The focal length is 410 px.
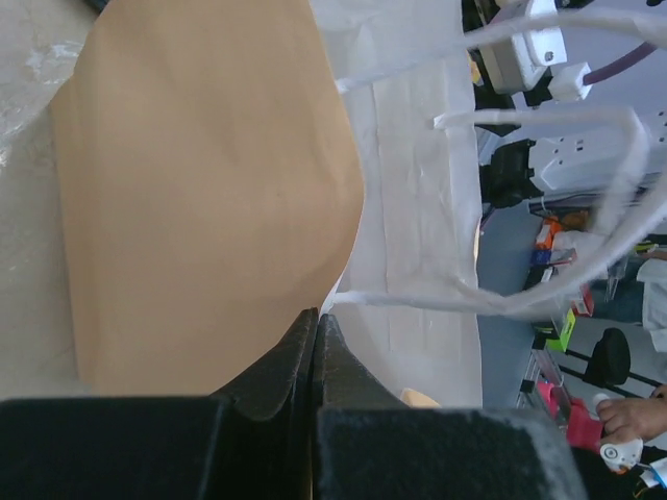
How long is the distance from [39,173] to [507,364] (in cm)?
82.8

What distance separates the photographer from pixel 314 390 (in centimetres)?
8.3

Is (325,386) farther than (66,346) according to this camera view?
No

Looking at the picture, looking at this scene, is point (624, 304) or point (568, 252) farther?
point (624, 304)

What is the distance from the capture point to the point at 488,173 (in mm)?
627

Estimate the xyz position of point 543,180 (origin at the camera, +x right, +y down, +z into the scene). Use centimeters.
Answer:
(28.3, -10.1, 56.1)

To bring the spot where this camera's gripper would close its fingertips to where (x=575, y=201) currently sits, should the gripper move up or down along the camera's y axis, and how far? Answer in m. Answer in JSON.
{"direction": "up", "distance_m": 0.146}

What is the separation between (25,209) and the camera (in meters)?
0.28

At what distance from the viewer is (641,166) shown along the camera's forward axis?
488 mm

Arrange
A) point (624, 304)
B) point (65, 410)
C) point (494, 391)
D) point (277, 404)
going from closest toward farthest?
1. point (65, 410)
2. point (277, 404)
3. point (494, 391)
4. point (624, 304)

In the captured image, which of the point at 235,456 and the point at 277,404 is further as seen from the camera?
the point at 277,404

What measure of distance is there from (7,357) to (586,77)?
1.356 ft

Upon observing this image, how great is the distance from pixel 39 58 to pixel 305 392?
0.34 metres

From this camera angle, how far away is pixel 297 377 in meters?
0.09

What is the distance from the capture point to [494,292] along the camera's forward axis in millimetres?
805

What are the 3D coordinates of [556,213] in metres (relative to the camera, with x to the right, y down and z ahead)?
(0.526, -0.098, 0.983)

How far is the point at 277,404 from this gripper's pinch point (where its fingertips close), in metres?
0.08

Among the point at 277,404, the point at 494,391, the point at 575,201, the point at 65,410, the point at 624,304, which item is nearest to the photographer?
the point at 65,410

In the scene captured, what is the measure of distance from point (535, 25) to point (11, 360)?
1.305 ft

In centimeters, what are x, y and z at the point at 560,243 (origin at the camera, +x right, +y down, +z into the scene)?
(52.2, -2.4, 95.8)

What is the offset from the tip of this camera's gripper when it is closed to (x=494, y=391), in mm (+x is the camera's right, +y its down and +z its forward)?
(308, 244, 637)

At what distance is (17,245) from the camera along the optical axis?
0.914 feet

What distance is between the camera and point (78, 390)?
30.1 centimetres

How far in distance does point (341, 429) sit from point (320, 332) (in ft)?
0.28

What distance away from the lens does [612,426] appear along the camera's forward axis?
0.91 meters

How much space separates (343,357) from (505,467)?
69mm

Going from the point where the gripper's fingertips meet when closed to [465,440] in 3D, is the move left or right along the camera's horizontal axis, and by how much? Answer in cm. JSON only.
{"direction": "right", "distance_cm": 1.8}
